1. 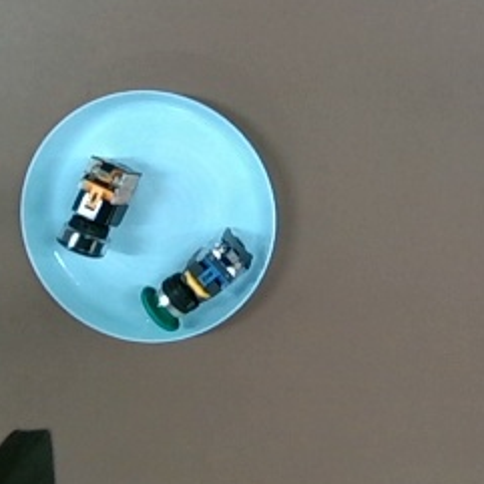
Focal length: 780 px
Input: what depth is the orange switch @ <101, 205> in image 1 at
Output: 53.9 centimeters
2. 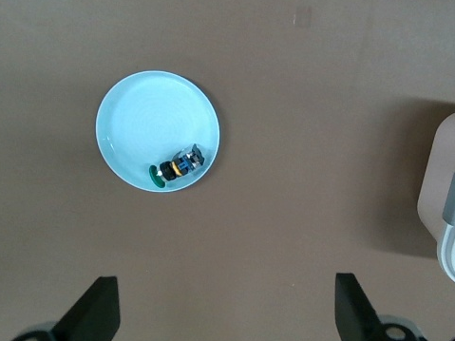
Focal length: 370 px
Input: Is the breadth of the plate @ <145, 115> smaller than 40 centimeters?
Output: yes
